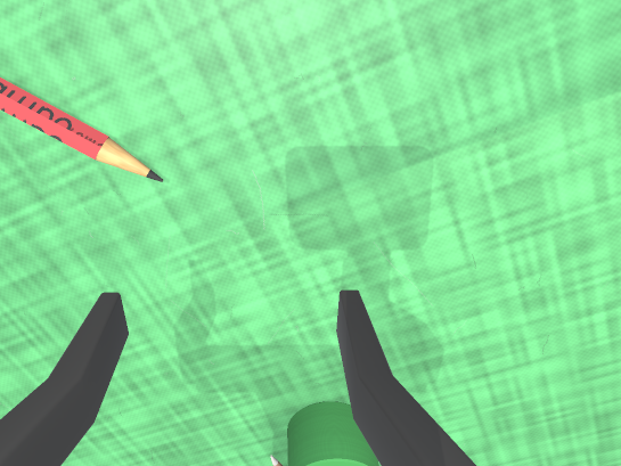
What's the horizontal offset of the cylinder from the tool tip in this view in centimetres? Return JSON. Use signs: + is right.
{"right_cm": 3.5}
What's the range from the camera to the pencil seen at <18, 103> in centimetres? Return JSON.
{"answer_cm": 13.1}
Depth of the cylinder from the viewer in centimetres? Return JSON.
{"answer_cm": 18.3}
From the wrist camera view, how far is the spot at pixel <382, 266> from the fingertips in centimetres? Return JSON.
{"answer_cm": 8.1}
